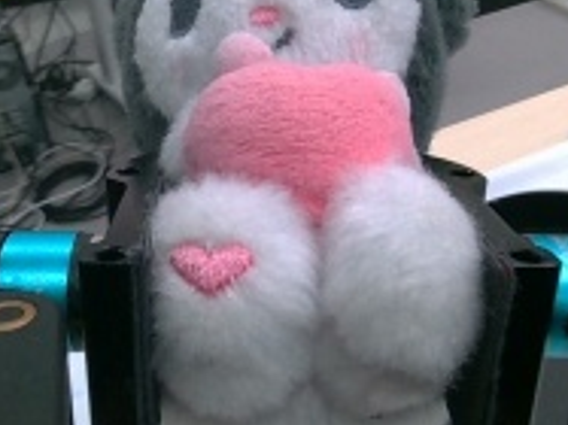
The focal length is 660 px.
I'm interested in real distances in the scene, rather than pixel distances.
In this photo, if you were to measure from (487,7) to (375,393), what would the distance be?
223mm

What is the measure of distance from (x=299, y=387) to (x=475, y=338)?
0.02 m

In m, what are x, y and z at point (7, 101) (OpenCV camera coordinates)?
(-0.668, -0.267, 1.526)

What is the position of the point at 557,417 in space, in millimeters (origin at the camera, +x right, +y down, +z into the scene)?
(123, 93, 317)

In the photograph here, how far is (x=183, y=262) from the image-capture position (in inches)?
2.90

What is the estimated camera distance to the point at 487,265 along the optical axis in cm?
7.7

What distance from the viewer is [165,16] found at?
0.10 meters

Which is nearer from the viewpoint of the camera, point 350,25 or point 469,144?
point 350,25

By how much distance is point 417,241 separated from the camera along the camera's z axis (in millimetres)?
73

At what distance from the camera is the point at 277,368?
0.07 m

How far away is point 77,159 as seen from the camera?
5.366 ft

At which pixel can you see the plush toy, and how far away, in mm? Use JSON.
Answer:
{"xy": [280, 189], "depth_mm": 77}

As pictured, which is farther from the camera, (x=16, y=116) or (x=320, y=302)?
(x=16, y=116)

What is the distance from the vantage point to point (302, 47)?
87mm

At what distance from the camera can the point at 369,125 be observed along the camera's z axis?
0.08 metres

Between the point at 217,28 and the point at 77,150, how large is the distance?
1654mm

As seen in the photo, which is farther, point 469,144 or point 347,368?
point 469,144
